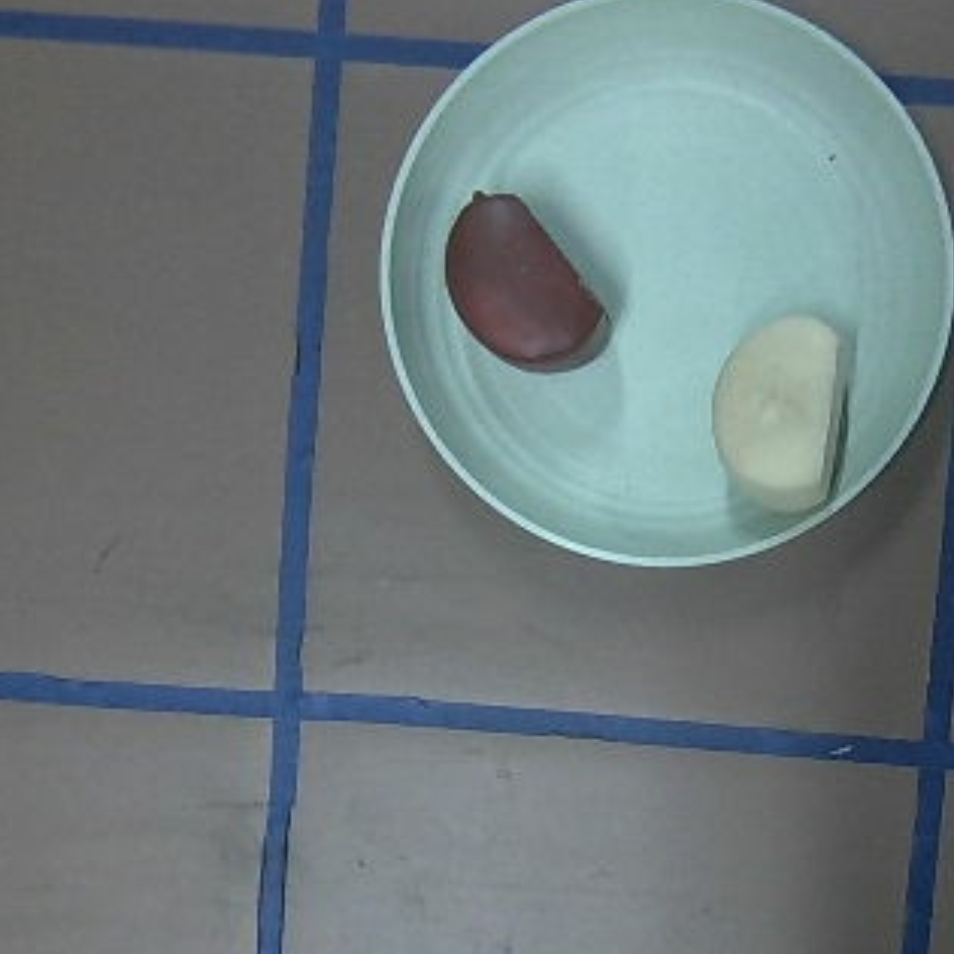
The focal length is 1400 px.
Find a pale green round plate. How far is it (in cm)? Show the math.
Position in the image: (716, 162)
Opposite edges: (383, 275), (952, 275)
Size in the image = 952 - 383 = 569 px
True size ≈ 19.9 cm
Depth = focal length · true size / size in the image = 1400 · 19.9 / 569 = 49.0 cm
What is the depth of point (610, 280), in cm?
51.2
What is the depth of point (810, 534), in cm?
51.6
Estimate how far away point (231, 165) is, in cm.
51.2
